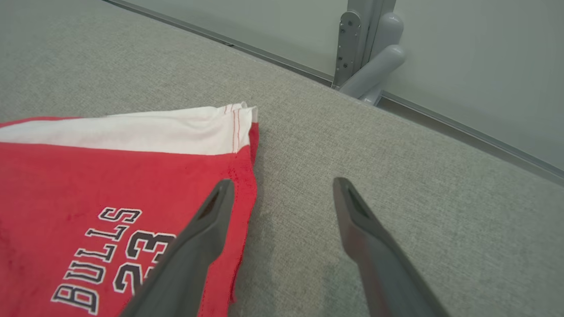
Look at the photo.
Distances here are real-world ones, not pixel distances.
Prompt: dist the spot at pixel 133,55 to the spot at pixel 277,186? Use a full sentence.
Response: The spot at pixel 133,55 and the spot at pixel 277,186 sit about 18.4 centimeters from each other.

Prompt: Which is at a greater distance from the camera, the spot at pixel 319,213 or the spot at pixel 343,151? Use a full sentence.
Response: In terms of distance to the camera, between the spot at pixel 319,213 and the spot at pixel 343,151 the larger belongs to the spot at pixel 343,151.

Prompt: How far is the spot at pixel 133,55 beyond the spot at pixel 294,178 as seen from the camera? Use a full sentence.
Response: From the camera, the spot at pixel 133,55 is more distant than the spot at pixel 294,178 by 6.7 centimeters.

Prompt: What distance separates the spot at pixel 264,211 from the camera? Use a full sentence.
Response: From the lens, the spot at pixel 264,211 is about 14.0 centimeters away.

Prompt: Estimate depth: the spot at pixel 277,186. Use a full sentence.
Response: The distance from the camera to the spot at pixel 277,186 comes out to 14.8 centimeters.

